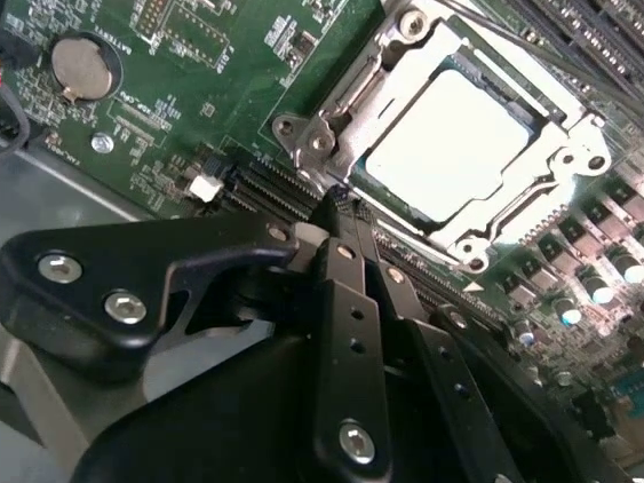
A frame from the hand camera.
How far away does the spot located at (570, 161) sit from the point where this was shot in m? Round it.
About 0.15 m

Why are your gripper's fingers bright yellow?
My gripper's fingers aren't yellow; they are black with silver screws.

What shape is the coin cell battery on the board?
The coin cell battery is round.

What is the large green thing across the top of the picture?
It is a computer motherboard.

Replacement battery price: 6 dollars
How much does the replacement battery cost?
The replacement battery costs 6 dollars.

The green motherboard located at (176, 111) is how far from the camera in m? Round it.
About 0.16 m

